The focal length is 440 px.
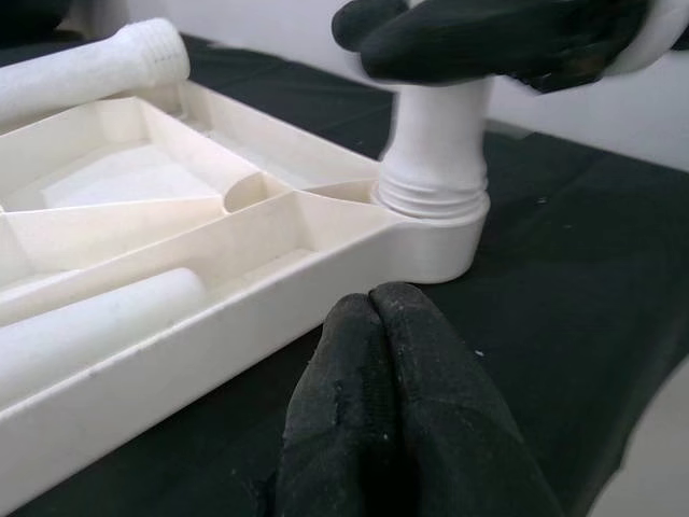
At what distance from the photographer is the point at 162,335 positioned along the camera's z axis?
11.0 cm

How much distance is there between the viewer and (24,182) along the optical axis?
251mm

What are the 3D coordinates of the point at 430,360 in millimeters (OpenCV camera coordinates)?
(12, 14, 65)

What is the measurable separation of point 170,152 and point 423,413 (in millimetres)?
277

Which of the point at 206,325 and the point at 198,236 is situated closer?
the point at 206,325

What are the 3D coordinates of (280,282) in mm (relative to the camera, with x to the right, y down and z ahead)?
(-20, 4, 125)

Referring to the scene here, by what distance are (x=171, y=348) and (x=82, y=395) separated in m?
0.022

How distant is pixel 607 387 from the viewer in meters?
0.148

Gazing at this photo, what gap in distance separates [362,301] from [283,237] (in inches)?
3.96

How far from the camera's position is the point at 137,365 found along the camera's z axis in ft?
0.361

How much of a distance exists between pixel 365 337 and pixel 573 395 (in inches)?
4.21

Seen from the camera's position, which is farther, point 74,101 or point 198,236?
point 74,101

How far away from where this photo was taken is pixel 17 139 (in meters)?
0.248

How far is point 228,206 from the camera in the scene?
183mm

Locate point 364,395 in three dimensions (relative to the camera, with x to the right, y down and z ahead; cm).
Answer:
(0.2, 1.8, 6.1)

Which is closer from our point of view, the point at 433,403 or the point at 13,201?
the point at 433,403

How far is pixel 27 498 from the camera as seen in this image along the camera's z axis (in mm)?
110

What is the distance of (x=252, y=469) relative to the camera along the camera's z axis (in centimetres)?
12.0

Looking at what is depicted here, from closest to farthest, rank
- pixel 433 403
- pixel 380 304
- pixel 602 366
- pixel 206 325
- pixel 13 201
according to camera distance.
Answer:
pixel 433 403
pixel 380 304
pixel 206 325
pixel 602 366
pixel 13 201

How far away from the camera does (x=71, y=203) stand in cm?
22.7

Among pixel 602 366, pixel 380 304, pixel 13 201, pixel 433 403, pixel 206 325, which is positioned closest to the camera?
pixel 433 403
